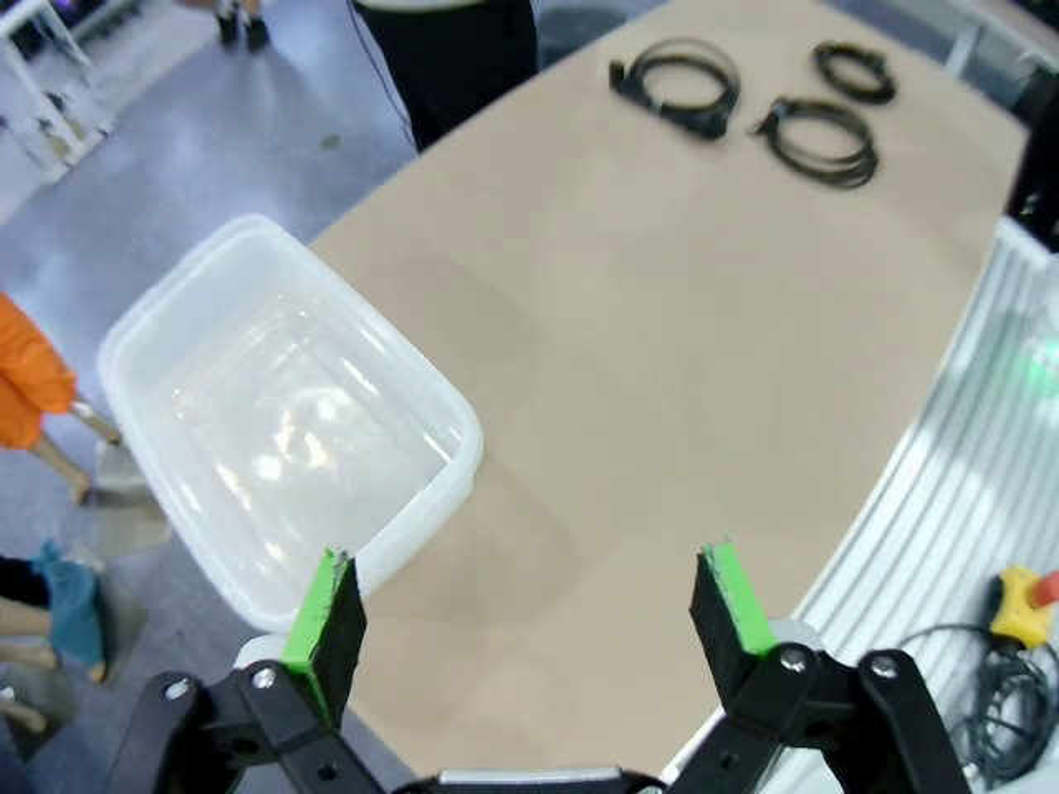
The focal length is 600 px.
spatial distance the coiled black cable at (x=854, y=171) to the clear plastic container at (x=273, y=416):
69.4 cm
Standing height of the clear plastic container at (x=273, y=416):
11.3 cm
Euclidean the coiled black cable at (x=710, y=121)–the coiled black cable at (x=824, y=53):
31.6 cm
